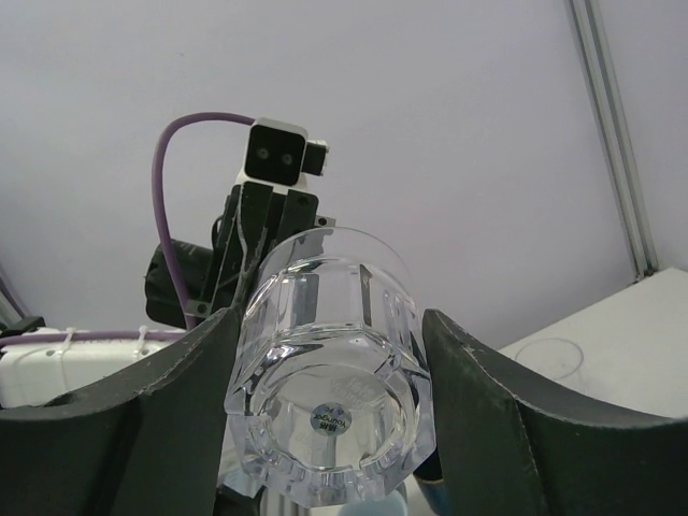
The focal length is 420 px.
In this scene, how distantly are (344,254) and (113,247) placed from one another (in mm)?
624

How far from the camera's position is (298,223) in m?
0.281

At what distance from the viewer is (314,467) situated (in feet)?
0.436

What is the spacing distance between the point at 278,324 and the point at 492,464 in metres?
0.078

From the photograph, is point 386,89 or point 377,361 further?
point 386,89

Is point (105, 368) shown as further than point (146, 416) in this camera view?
Yes

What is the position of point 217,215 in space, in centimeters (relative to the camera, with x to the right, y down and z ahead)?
(-20.2, -7.4, 67.4)

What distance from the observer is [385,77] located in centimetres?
64.4

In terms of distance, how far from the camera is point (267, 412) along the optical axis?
0.419ft

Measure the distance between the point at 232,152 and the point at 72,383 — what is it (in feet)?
1.313

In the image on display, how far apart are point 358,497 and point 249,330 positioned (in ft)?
0.214

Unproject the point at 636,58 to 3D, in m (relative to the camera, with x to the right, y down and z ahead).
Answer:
(0.427, -0.295, 0.606)

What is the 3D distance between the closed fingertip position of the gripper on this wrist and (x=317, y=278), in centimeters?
1.6

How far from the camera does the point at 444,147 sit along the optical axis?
26.95 inches

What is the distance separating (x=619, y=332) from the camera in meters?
0.644

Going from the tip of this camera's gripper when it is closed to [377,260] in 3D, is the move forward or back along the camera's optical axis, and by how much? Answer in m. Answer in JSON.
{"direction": "forward", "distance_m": 0.024}

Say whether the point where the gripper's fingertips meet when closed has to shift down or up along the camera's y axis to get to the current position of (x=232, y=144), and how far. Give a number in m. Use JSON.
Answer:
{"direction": "up", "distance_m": 0.200}

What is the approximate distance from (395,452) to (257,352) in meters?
0.054

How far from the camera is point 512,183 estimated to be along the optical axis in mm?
714

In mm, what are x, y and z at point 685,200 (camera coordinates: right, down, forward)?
(523, -93, 637)

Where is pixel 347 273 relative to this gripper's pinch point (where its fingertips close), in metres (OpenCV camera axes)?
(0.005, -0.016, 0.007)

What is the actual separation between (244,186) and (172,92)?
0.427m

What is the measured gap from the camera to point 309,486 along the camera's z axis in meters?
0.133

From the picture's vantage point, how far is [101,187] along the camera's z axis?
643 millimetres

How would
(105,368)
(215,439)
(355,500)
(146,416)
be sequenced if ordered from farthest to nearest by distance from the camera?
1. (105,368)
2. (355,500)
3. (215,439)
4. (146,416)

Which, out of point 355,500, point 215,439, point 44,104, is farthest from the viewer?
point 44,104

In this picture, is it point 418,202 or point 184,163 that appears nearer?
point 184,163
